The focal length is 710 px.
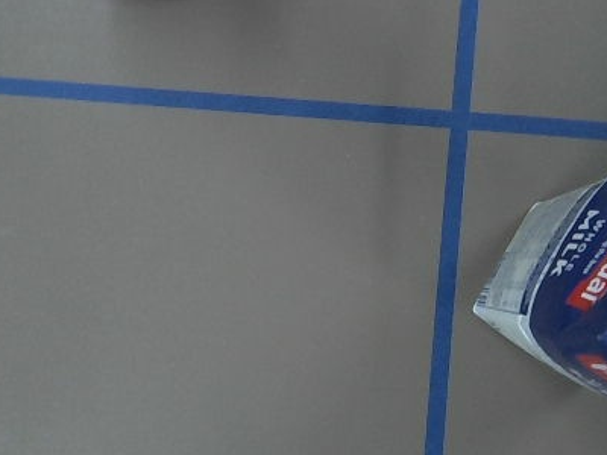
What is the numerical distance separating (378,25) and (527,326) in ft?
0.653

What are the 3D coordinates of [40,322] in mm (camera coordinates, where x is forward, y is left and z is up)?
(396, 148, -54)

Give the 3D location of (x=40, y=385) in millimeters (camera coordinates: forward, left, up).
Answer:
(393, 148, -89)

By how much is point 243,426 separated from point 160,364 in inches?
2.27

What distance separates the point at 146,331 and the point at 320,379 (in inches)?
3.97

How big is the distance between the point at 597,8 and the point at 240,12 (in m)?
0.198

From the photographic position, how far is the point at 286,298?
15.37 inches

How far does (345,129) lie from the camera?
0.395 metres

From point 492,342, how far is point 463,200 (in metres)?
0.079

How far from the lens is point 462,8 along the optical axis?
0.397 metres

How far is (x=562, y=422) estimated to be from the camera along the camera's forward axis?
1.242 feet

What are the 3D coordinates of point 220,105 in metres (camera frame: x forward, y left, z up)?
(0.400, 0.047, 0.069)

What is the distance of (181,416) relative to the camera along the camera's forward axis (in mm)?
388

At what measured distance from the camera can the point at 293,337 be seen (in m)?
0.389

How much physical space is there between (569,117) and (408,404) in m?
0.180

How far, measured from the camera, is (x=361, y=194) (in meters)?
0.392

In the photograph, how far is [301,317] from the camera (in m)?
0.389

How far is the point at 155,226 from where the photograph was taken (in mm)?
397

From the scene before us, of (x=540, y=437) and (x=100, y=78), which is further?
(x=100, y=78)
